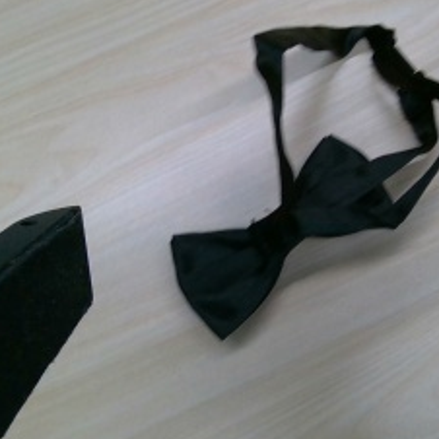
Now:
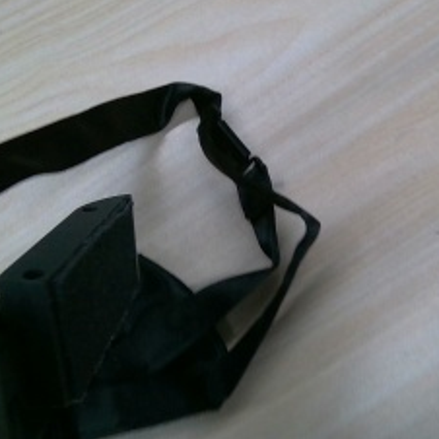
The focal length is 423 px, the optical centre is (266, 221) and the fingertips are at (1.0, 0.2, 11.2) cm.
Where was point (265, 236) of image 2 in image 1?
[423, 129]
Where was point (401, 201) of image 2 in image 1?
out of view
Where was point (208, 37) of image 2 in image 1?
out of view
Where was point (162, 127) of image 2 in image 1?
[342, 57]
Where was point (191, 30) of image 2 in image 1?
out of view
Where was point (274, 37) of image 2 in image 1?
out of view
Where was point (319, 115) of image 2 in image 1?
out of view
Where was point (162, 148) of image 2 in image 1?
[341, 71]
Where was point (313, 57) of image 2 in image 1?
out of view
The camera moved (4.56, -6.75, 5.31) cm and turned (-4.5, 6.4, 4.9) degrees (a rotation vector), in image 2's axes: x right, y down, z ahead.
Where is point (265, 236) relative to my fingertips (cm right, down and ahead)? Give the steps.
Match in image 1: (423, 129)
Lens distortion: small
Without the rotation = (423, 129) rotated by (4.5, -6.4, -4.9) degrees = (364, 86)
Parallax in y = 86 − 236 = -150 px
Pixels from centre = 86 − 221 = -135 px
Depth = (focal length × move down − pixels from centre × move ahead) ÷ parallax = (423 × (-6.75) − (-135) × 5.31) ÷ (-150) = (-2855.25 − (-716.85)) ÷ (-150) = -2138.4 ÷ (-150) = 14.3 cm
Right of the camera = (x − centre x) × depth ÷ focal length = (265 − 266) × 14.3 ÷ 423 = 0.0 cm
Down from the camera = (y − centre y) × depth ÷ focal length = (236 − 221) × 14.3 ÷ 423 = 0.5 cm
Offset = (right, down, depth) − fingertips = (0.0, 0.5, 14.3) − (1.0, 0.2, 11.2) = (-1.0, 0.3, 3.1) cm
If I closed now, would that point be between the fingertips? no
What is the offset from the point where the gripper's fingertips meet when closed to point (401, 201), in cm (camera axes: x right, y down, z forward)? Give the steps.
Match in image 1: out of view, so can't triangulate
Estimated depth ≈ 15.1 cm
Right of the camera = (x − centre x) × depth ÷ focal length = (401 − 266) × 15.1 ÷ 423 = 4.8 cm
Down from the camera = (y − centre y) × depth ÷ focal length = (201 − 221) × 15.1 ÷ 423 = -0.7 cm
Offset = (right, down, depth) − fingertips = (4.8, -0.7, 15.1) − (1.0, 0.2, 11.2) = (3.8, -0.9, 3.9) cm
If I closed now, would that point be between the fingertips? no
